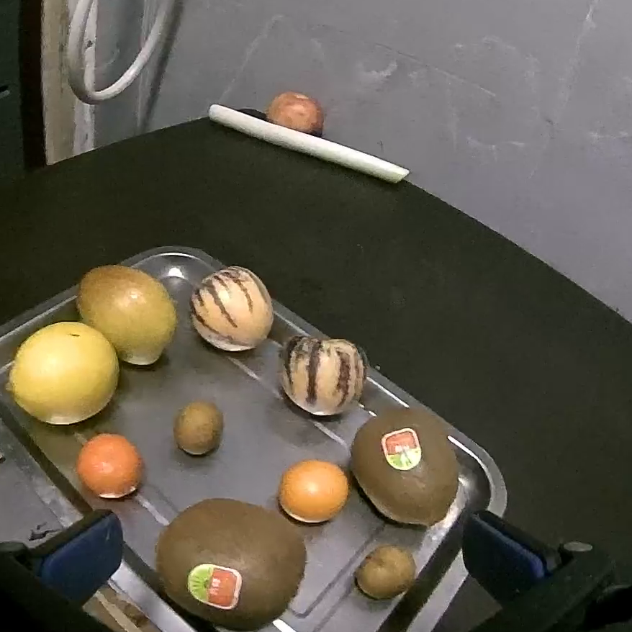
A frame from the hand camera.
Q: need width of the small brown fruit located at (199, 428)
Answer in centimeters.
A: 2.6 centimeters or so.
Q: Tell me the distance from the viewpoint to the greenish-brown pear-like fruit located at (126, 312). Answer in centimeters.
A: Around 29.3 centimeters.
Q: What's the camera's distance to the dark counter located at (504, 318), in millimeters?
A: Somewhere near 438 millimeters.
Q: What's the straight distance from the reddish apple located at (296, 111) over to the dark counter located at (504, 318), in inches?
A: Around 13.3 inches, point to point.
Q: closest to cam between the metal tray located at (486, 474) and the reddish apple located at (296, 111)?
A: The metal tray is closer to the camera.
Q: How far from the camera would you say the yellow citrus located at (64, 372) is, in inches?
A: About 10.1 inches from the camera.
